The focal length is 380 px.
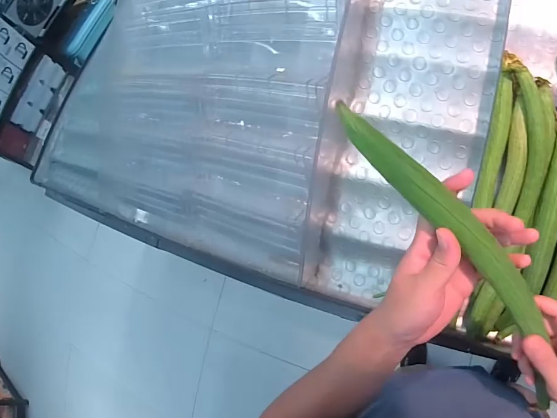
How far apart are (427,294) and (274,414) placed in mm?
238

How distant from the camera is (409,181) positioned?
26.3cm

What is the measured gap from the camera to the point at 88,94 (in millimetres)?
1093

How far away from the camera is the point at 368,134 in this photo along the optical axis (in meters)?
0.257

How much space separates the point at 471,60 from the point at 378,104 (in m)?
0.173

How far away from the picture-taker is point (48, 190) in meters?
1.388

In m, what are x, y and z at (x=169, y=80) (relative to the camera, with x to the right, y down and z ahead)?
(-0.269, -0.291, 0.835)

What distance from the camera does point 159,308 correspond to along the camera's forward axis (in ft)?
6.690

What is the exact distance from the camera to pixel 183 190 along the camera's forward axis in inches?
33.69

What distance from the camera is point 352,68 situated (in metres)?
0.614

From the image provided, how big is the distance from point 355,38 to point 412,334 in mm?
484

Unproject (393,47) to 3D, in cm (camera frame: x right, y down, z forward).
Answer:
(17.5, -26.9, 57.2)

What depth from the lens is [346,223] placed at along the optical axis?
67.3cm

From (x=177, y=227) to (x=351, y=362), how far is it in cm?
62.6

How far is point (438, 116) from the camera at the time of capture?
0.559 m

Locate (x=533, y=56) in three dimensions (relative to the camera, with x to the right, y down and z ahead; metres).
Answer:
(0.366, -0.243, 0.452)

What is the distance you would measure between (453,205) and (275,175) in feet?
1.538
